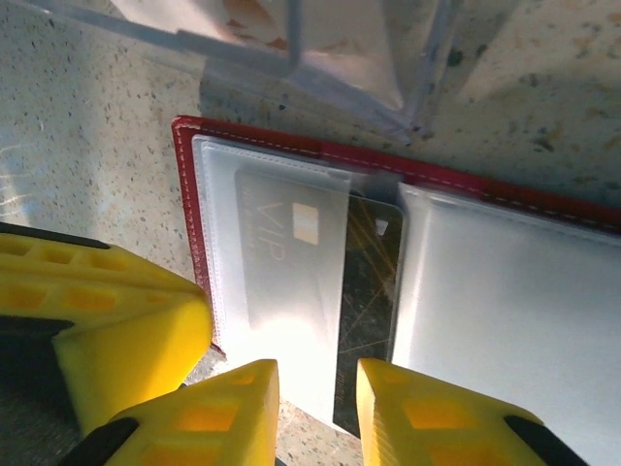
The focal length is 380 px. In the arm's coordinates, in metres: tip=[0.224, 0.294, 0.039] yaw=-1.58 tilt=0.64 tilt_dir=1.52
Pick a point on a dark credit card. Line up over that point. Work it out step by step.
Dark credit card: pixel (374, 222)
Where the gripper would land: (359, 335)
Gap right in the picture ≈ 0.003 m
Gap up in the picture ≈ 0.035 m
Picture right, in the arm's axes = (cos(yaw), sin(yaw)) = (cos(-1.58), sin(-1.58)) = (-0.009, -1.000)
Picture up, in the arm's axes = (-sin(yaw), cos(yaw)) = (1.000, -0.009)
Move = gap right · picture right + gap up · picture up = 0.003 · (-0.009, -1.000) + 0.035 · (1.000, -0.009) = (0.035, -0.003) m
Goal = tip + move = (0.224, 0.294) + (0.035, -0.003) = (0.259, 0.291) m
Length of the move = √(0.035² + (-0.003)²) = 0.035 m
Lined up already (within 0.02 m)? 0.035 ≥ 0.02, so no
